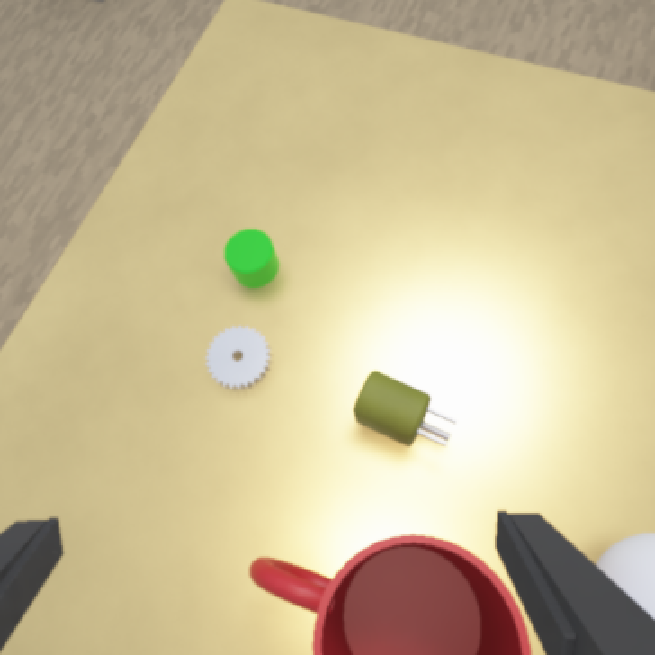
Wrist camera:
Determine whether the plug at 398,411 is positioned at a distance of less than 20 inches from the camera. Answer yes or no.
Answer: Yes
Camera-to-mug at 414,652 range in inches? Number only.
Answer: 11.3
The plug at 398,411 and the mug at 414,652: distance in inches? Number only.
Answer: 4.5
Now find how far the cylinder at 251,258 is from the gear at 245,366. I need it in inches. Number only.
Answer: 2.5
